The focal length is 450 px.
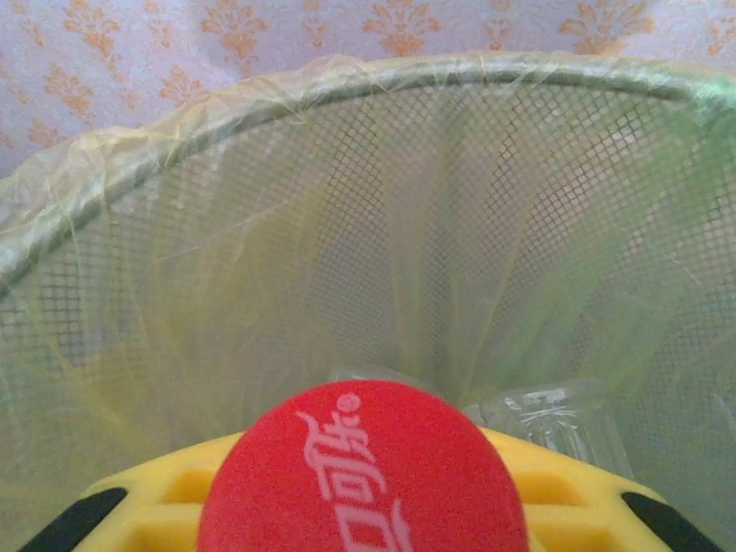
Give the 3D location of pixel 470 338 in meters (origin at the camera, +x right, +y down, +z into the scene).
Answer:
(0.056, 0.038, 0.256)

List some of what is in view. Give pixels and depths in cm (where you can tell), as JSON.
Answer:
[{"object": "bin", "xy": [346, 230], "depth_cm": 19.4}, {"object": "clear bottle", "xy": [552, 415]}]

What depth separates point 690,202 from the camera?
0.155 meters

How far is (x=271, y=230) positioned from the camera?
0.577ft

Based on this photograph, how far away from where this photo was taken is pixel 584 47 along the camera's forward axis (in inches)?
12.57

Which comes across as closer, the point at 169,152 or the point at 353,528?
the point at 353,528

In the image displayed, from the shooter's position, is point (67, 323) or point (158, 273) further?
point (158, 273)

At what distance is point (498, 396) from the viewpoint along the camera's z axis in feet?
0.738

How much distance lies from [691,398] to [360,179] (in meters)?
0.164

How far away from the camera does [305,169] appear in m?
0.170

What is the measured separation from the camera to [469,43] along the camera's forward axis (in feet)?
1.104

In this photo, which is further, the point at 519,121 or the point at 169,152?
the point at 519,121

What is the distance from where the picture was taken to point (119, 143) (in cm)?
13.4

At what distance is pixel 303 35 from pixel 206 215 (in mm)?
270

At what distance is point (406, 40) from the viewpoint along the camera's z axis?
34.6 centimetres

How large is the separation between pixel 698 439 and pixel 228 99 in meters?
0.230

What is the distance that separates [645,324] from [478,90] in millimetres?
120

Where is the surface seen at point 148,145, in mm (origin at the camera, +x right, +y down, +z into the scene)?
(-68, -39, 136)
